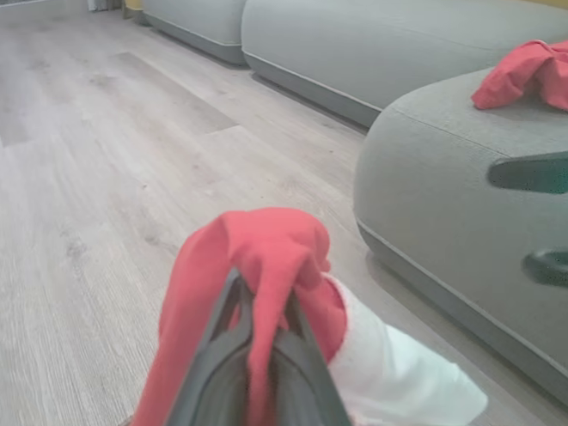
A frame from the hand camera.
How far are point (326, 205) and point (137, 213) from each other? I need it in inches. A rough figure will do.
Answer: 19 inches
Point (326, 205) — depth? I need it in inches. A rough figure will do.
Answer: 42 inches
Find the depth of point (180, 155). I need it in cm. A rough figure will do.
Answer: 132 centimetres
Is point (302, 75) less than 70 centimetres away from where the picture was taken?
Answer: No
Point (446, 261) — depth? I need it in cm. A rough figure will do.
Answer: 66 centimetres
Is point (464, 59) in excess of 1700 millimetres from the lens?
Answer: No
